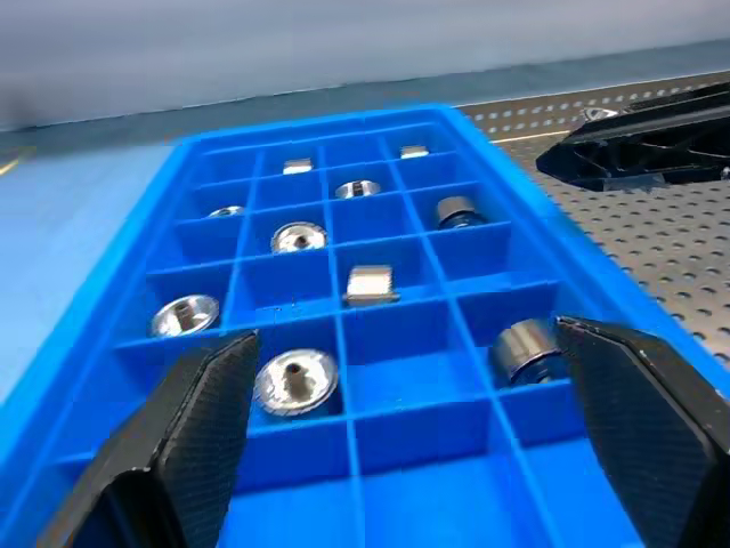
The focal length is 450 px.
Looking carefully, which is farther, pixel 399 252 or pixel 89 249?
pixel 89 249

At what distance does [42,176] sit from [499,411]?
0.582m

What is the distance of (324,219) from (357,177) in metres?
0.066

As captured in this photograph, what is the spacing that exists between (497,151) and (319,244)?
13.6 cm

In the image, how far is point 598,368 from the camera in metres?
0.088

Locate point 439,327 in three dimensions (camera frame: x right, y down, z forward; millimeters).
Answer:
(36, 25, 218)

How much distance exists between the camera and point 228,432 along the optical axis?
8.5 cm

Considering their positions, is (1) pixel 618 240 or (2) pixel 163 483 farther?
(1) pixel 618 240

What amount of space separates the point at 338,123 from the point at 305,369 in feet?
0.880

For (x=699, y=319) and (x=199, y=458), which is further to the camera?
(x=699, y=319)

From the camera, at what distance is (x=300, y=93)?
73.0 centimetres

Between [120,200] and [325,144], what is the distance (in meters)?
0.216

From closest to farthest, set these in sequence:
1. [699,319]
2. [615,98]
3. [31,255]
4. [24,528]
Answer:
[24,528] < [699,319] < [31,255] < [615,98]

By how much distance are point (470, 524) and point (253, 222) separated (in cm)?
22.0

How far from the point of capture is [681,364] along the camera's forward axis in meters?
0.074

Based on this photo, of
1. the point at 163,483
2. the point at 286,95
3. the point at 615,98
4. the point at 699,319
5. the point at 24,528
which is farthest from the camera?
the point at 286,95

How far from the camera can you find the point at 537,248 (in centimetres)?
23.0

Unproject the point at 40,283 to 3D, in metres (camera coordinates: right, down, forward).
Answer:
(-0.240, 0.006, 0.331)

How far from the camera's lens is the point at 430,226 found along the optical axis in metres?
0.298

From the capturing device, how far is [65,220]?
41.7cm

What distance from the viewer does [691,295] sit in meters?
0.258

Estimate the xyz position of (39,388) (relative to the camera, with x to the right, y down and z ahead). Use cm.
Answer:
(-11.4, 4.0, 15.6)

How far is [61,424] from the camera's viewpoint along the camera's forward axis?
6.12 inches
